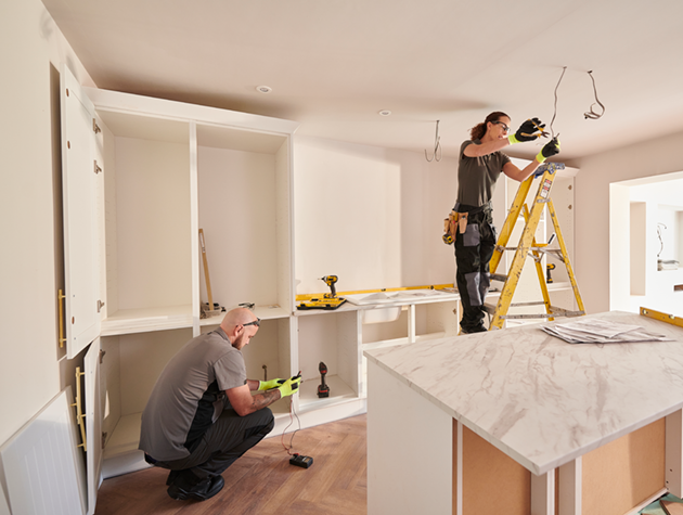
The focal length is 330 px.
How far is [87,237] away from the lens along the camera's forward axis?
1641 millimetres

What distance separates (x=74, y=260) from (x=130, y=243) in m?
0.94

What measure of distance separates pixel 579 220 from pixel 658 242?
79.7 inches

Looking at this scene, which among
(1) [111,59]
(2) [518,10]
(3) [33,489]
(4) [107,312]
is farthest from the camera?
(4) [107,312]

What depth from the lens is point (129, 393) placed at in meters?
2.41

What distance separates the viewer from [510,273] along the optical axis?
206 centimetres

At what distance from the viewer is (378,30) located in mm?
1512

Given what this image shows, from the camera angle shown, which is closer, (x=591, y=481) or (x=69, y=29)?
(x=591, y=481)

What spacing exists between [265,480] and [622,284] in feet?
13.6

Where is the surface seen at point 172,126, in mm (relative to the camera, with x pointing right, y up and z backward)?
(-1088, 847, -2111)

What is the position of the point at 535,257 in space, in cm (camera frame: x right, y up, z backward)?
(134, 0, -226)

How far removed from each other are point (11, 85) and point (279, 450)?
2298mm

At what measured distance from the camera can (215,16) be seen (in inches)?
55.7

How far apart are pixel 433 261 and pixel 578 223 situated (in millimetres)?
1881

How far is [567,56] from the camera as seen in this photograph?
171 cm

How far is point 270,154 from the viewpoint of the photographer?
2.79 meters

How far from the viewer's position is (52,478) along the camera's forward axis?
4.16 feet

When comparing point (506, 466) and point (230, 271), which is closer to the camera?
point (506, 466)

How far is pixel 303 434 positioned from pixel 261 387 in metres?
0.54

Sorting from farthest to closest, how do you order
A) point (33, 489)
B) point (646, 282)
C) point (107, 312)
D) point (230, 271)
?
point (646, 282), point (230, 271), point (107, 312), point (33, 489)

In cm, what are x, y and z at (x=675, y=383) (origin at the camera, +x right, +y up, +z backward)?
(89, -34, -87)

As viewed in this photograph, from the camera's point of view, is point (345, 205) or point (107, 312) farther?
point (345, 205)

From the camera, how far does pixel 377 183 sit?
328cm
